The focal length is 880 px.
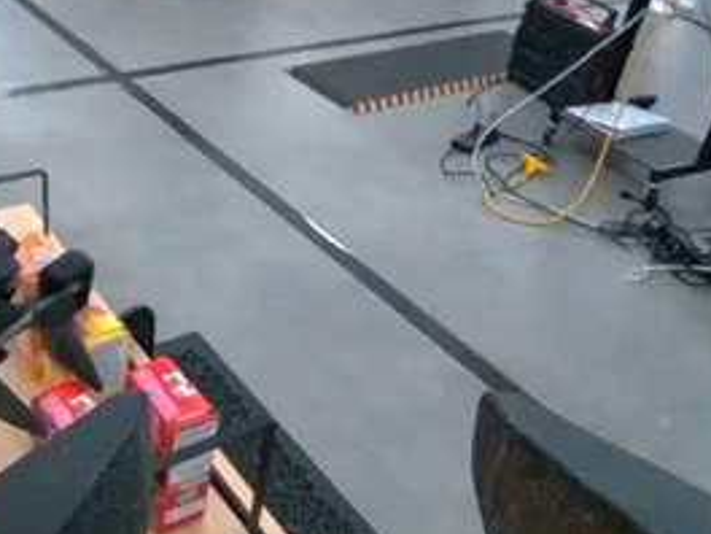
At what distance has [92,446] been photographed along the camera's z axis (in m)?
0.086

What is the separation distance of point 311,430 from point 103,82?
2004mm

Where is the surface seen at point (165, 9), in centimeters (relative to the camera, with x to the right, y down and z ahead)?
(-94.4, -126.9, 425.2)

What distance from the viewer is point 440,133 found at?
11.663 feet

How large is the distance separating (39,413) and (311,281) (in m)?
1.921

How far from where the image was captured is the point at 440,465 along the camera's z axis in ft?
6.776

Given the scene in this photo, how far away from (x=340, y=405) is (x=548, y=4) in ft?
7.488

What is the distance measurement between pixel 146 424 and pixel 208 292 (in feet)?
7.815

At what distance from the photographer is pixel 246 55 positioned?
3.925 meters

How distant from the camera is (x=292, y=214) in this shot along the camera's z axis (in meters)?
2.868

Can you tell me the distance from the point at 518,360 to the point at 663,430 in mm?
392

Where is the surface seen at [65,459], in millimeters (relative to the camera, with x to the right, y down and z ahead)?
(-28, 19, 82)

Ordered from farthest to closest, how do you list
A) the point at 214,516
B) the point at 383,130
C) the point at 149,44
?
the point at 149,44 > the point at 383,130 > the point at 214,516

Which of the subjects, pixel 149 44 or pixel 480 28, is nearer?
pixel 149 44

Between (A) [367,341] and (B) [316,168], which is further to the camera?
(B) [316,168]

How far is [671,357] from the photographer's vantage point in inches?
101.46

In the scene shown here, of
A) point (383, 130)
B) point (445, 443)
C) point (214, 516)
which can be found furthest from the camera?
point (383, 130)

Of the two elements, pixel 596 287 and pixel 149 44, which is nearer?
pixel 596 287

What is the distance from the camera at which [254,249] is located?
2668mm

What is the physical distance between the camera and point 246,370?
2.206 metres

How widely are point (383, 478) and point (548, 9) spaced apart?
242.8cm

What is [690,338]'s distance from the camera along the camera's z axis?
266.9cm

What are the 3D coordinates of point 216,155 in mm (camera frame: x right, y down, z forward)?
(-506, -401, 3120)
